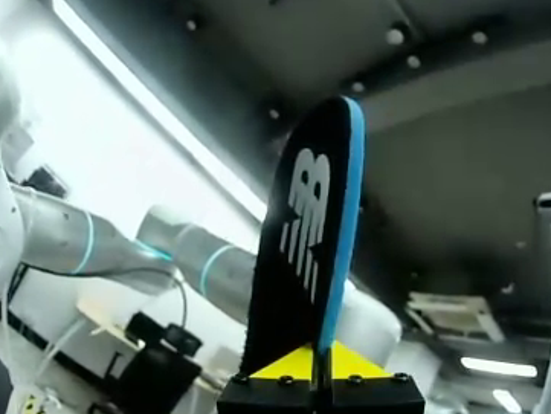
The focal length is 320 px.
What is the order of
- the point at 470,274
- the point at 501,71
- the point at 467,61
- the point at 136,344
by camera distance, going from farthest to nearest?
the point at 470,274 > the point at 136,344 > the point at 467,61 > the point at 501,71

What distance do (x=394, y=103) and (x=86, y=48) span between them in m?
3.072

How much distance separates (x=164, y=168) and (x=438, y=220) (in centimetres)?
283.5

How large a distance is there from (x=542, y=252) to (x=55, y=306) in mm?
4637

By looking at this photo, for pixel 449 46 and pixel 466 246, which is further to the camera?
pixel 466 246

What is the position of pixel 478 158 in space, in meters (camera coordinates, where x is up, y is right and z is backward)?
(0.424, 1.633, -2.232)

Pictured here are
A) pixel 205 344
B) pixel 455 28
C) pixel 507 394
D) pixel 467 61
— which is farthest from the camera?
pixel 507 394

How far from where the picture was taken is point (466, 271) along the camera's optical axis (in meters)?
3.288

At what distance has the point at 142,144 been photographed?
2.968 meters

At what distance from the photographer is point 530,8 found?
3.868 ft

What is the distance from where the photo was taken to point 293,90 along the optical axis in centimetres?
290.4

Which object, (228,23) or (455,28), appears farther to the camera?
(228,23)

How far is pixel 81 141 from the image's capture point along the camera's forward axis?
262.3cm

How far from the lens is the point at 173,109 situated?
2763 millimetres

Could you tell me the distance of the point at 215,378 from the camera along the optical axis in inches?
111.50

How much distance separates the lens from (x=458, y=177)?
8.208ft

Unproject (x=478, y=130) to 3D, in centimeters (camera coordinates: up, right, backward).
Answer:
(61.4, 152.7, -206.8)

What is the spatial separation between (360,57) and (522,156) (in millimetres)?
1497

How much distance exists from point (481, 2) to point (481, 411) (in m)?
6.269

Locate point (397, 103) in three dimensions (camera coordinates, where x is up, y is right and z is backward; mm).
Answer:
(704, 790, -1957)

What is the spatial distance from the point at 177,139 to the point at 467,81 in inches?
104.62

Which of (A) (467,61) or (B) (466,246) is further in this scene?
(B) (466,246)

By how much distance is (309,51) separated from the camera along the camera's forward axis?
2456 millimetres
